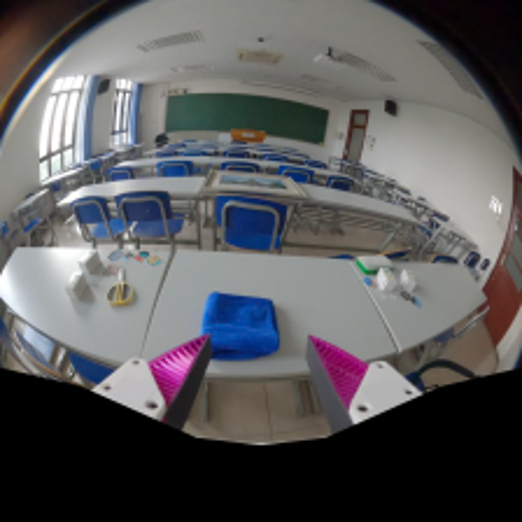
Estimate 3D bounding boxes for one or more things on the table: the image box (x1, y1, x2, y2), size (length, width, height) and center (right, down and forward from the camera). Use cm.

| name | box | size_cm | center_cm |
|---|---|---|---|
| blue folded towel | [200, 291, 280, 359] | [15.4, 14.2, 4.4] | [-4.4, 13.4, 41.3] |

